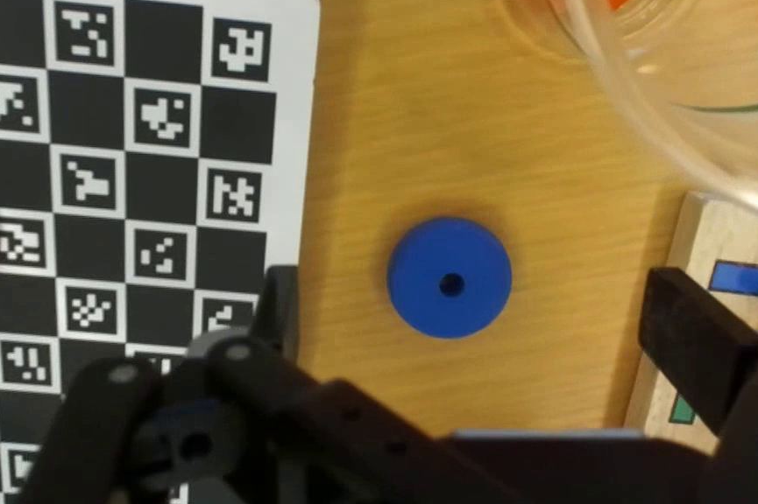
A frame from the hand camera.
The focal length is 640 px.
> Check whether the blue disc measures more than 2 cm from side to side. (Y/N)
Y
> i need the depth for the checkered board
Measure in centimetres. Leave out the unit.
17.9
